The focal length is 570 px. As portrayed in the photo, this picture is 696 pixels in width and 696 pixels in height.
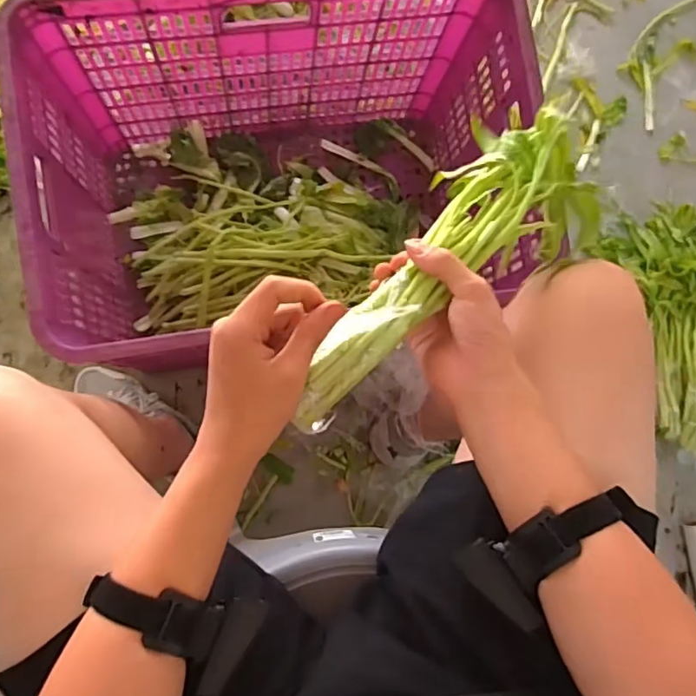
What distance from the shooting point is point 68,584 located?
1.310 ft

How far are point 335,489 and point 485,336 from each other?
24.93 inches

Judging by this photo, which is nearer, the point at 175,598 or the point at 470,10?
the point at 175,598

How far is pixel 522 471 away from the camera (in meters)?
0.410

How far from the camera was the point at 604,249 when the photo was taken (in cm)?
110.6

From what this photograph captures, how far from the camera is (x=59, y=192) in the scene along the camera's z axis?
2.338 feet

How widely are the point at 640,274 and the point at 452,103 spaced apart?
476 millimetres

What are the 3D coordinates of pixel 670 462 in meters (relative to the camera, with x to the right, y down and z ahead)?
(0.572, 0.204, 1.028)

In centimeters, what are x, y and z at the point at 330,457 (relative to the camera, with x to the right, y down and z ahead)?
(-3.3, 19.5, 99.6)

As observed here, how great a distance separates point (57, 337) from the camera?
2.059 ft

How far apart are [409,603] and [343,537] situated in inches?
5.09

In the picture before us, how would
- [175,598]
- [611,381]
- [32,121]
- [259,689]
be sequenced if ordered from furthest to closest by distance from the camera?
1. [32,121]
2. [611,381]
3. [259,689]
4. [175,598]

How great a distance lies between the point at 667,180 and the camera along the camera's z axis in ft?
3.671

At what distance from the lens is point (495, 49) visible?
0.754 metres

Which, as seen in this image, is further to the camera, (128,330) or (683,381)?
(683,381)

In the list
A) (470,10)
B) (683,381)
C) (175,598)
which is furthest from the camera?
(683,381)

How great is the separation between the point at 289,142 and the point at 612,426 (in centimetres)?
78.1

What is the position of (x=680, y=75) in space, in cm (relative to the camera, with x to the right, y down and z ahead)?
(65.6, -53.9, 116.4)

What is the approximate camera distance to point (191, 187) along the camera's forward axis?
0.967 meters

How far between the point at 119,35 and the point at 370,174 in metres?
0.460

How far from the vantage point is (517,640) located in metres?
0.422

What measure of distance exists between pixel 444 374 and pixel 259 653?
25.9cm

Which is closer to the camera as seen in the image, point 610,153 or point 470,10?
point 470,10
